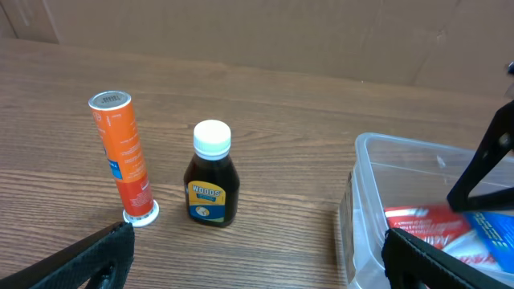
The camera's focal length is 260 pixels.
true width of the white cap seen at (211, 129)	29 mm
